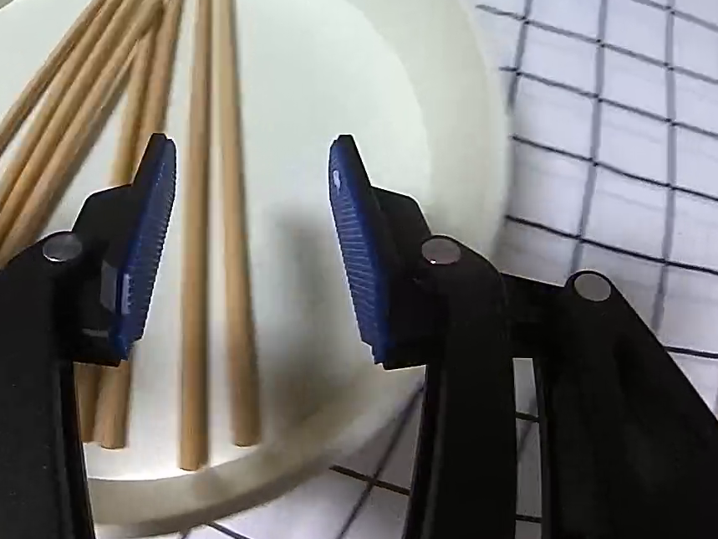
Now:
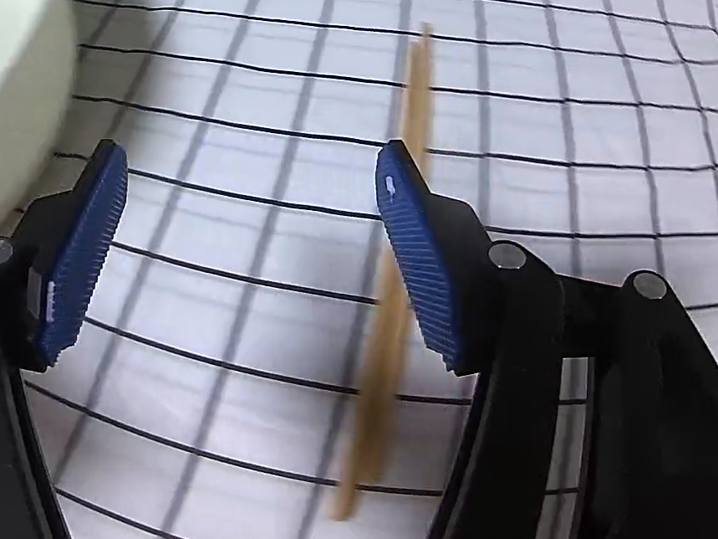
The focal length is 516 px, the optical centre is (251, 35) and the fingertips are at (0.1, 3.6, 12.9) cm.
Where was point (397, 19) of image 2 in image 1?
out of view
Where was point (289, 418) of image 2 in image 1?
out of view
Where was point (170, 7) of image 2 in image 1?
[510, 68]
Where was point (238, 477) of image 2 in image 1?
out of view
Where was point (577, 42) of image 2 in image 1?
out of view
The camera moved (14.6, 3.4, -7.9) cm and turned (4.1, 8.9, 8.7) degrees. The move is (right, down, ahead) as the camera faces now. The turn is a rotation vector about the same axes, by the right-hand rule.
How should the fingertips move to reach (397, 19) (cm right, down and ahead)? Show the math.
In image 1: out of view, so can't triangulate
Depth ≈ 29.9 cm
Right of the camera ≈ 8.7 cm
Down from the camera ≈ -0.9 cm
From the fingertips = (right, down, depth) − fingertips = (8.7, -0.9, 29.9) − (0.1, 3.6, 12.9) = (8.6, -4.5, 17.0) cm
Between the fingers? no
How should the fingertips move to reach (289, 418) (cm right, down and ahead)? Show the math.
In image 1: out of view, so can't triangulate
Depth ≈ 15.4 cm
Right of the camera ≈ 1.4 cm
Down from the camera ≈ 14.4 cm
From the fingertips = (right, down, depth) − fingertips = (1.4, 14.4, 15.4) − (0.1, 3.6, 12.9) = (1.3, 10.8, 2.5) cm
Between the fingers? no
